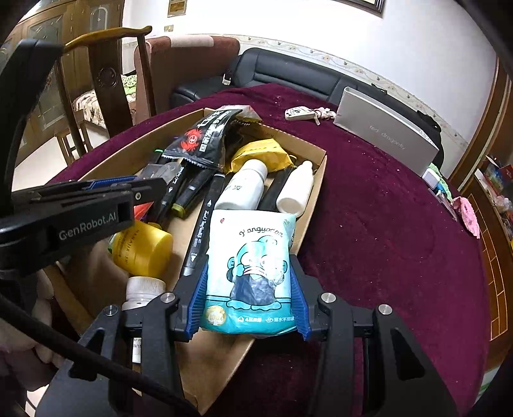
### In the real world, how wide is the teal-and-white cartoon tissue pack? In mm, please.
It's about 43 mm across.

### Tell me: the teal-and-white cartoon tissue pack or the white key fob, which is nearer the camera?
Closer: the teal-and-white cartoon tissue pack

